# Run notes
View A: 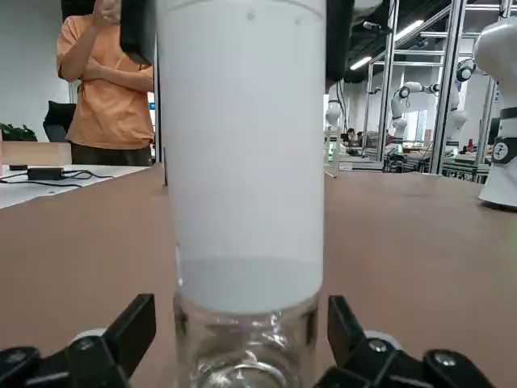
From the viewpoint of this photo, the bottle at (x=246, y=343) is 11.1 cm away.
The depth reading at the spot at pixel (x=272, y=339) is 11.2 cm.
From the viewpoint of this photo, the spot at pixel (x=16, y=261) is 32.0 cm away.
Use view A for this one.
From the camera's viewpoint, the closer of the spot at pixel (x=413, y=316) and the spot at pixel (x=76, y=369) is the spot at pixel (x=76, y=369).
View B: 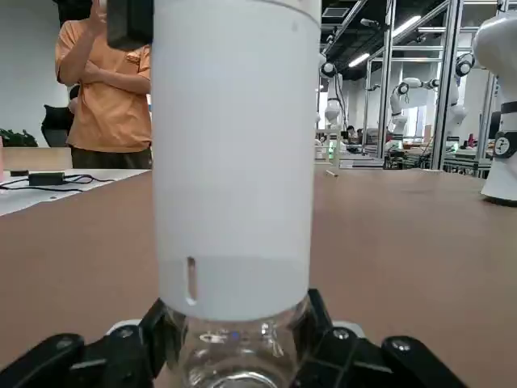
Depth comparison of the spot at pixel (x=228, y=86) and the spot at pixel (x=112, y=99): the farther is the spot at pixel (x=112, y=99).
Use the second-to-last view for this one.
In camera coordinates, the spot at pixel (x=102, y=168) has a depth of 124.6 cm.
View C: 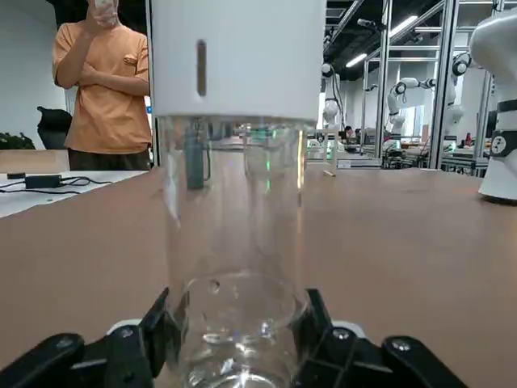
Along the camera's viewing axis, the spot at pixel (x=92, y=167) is 148.1 cm out.
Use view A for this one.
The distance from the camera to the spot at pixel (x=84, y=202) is 60.4 cm.
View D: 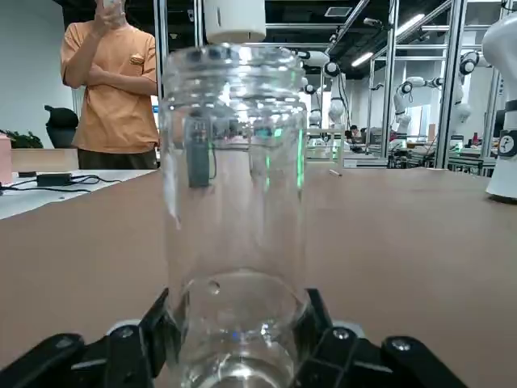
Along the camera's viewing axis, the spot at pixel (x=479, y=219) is 51.9 cm out.
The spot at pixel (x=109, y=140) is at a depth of 149.5 cm.
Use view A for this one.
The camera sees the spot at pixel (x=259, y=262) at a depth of 10.4 cm.
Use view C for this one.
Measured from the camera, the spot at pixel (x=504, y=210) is 59.5 cm away.
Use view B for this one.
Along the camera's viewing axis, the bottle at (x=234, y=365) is 11.3 cm out.
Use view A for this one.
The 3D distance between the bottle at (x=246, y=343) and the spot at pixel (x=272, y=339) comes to 0.9 cm.
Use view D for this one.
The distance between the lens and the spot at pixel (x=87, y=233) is 44.2 cm.
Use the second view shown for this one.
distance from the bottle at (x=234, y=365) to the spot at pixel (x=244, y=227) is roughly 5.3 cm
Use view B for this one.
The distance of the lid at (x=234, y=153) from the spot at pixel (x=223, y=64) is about 2.6 cm.
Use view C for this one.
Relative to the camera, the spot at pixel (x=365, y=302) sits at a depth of 26.1 cm.
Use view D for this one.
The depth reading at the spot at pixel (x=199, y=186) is 10.6 cm.
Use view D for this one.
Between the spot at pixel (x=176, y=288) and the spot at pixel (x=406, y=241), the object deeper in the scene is the spot at pixel (x=406, y=241).
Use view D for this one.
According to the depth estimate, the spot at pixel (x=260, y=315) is 11.8 cm from the camera.
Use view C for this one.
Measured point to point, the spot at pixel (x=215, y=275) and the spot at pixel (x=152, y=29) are 8.2 cm apart.
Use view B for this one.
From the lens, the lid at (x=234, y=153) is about 9.5 cm away.
